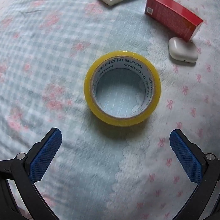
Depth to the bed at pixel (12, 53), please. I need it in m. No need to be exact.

0.19

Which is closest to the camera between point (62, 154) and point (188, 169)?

point (188, 169)

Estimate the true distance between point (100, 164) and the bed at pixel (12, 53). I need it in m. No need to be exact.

0.27

